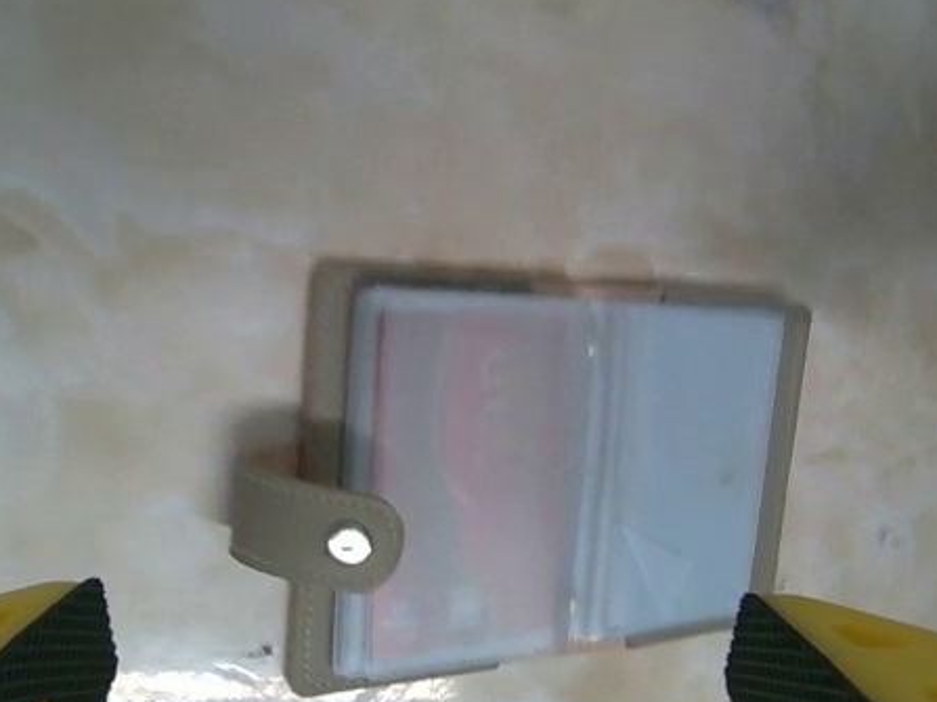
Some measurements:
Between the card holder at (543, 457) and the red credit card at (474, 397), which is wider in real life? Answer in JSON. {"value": "card holder"}
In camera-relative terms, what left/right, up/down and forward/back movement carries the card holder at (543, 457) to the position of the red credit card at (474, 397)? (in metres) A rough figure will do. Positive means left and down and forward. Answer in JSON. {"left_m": 0.02, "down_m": -0.02, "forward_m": -0.01}
